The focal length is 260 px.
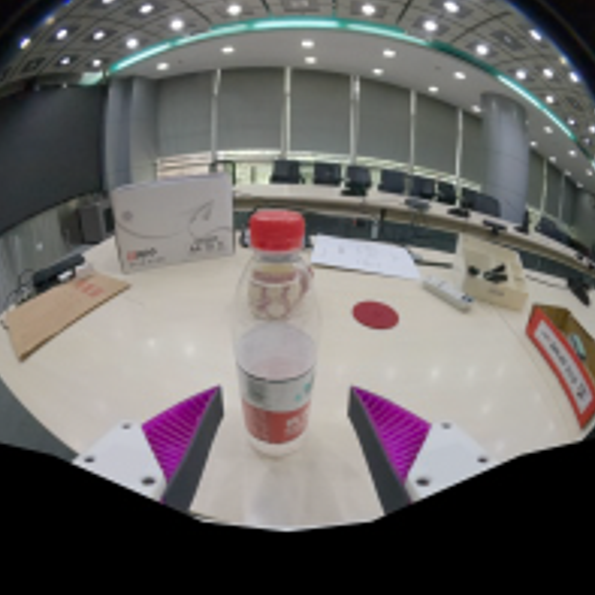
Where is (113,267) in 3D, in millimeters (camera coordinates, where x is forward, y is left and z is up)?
(612, 522, 83)

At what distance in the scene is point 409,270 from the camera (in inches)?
26.02

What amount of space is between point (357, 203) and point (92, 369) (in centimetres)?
179.4

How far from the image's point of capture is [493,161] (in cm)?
293.7

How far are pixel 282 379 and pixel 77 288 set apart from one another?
0.632m

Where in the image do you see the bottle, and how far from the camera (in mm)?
[276,333], 159 mm

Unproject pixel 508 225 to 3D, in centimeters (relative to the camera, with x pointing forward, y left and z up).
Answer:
(200.5, -224.8, 74.3)

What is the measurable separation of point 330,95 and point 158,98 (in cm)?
351.5

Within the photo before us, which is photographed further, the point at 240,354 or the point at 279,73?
the point at 279,73

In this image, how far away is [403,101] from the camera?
4051mm

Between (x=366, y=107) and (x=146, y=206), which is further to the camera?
(x=366, y=107)

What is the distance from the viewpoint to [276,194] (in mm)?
1837

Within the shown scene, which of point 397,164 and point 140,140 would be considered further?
point 397,164

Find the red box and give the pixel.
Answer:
(572, 360)

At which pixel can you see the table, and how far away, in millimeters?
[131,333], 380 millimeters

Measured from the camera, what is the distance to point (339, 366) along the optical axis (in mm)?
357

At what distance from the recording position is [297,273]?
6.14 inches

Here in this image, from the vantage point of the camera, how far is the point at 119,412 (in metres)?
0.244

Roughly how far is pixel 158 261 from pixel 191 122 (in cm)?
504.8

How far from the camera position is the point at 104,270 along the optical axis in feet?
1.960
